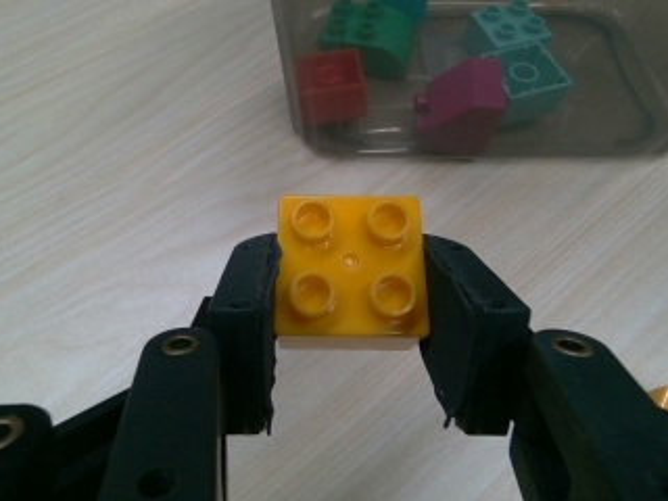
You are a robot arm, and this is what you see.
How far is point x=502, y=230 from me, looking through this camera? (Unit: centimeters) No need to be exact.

21

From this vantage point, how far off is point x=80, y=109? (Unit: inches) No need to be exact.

10

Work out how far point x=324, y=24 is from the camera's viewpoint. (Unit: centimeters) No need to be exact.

16

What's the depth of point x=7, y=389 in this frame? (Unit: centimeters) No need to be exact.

17

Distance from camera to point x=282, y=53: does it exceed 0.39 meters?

nope

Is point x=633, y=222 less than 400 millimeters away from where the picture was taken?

yep

